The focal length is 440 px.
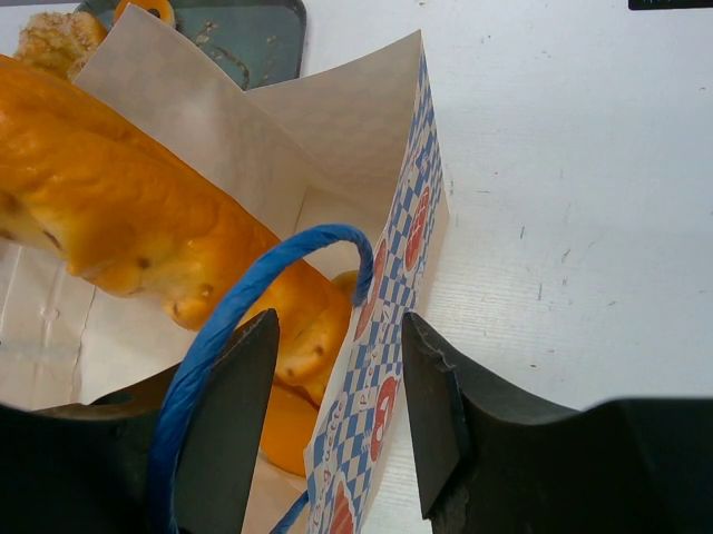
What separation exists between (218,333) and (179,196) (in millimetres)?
130

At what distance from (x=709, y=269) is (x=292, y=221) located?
0.386 metres

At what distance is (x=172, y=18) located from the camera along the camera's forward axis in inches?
19.83

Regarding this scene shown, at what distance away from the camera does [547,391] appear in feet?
1.310

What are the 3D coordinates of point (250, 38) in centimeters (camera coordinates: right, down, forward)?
(-12.3, -27.3, 50.1)

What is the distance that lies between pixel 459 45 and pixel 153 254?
40.6 cm

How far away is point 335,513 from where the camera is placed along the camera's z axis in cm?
20.5

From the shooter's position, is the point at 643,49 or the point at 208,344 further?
the point at 643,49

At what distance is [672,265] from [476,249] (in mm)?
176

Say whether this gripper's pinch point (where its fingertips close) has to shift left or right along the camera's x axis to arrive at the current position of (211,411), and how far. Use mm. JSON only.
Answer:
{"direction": "left", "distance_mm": 22}

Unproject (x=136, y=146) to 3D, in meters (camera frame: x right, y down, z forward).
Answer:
(-0.094, -0.055, 0.185)

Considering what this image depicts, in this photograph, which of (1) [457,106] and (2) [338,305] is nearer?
(2) [338,305]

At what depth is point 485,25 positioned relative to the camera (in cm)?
46.0

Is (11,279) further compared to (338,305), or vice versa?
(338,305)

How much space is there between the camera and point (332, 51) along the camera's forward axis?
48.5 centimetres

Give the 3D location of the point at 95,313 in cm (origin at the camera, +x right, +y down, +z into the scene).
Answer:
(-15.3, 2.3, 25.3)

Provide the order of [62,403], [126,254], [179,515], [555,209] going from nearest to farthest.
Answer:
1. [179,515]
2. [126,254]
3. [62,403]
4. [555,209]

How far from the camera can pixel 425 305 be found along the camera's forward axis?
0.428 m

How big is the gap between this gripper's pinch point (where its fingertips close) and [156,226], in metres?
0.102

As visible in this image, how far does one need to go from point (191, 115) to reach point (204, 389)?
22.0 cm

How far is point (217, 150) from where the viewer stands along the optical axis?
28.1cm

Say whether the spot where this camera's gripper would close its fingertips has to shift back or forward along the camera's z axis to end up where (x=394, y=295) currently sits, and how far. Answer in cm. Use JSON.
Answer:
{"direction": "forward", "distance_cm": 10.0}

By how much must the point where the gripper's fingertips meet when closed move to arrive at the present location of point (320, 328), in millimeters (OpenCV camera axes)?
(-16, 17, 118)

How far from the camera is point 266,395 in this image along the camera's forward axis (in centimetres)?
13.4

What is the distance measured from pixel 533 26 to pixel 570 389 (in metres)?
0.370

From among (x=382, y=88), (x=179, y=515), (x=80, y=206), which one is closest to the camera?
(x=179, y=515)

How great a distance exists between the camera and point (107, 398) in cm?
7.6
